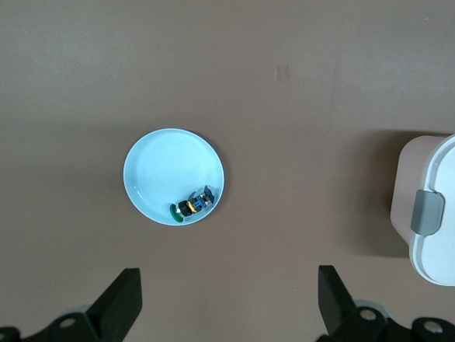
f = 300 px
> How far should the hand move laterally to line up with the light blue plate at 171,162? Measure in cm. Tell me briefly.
My estimate is 14.0 cm left.
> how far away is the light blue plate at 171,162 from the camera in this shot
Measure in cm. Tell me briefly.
Around 56.9 cm.
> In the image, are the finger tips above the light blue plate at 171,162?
No.
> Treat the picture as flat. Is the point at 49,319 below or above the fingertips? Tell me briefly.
In the picture, the point at 49,319 is below the fingertips.
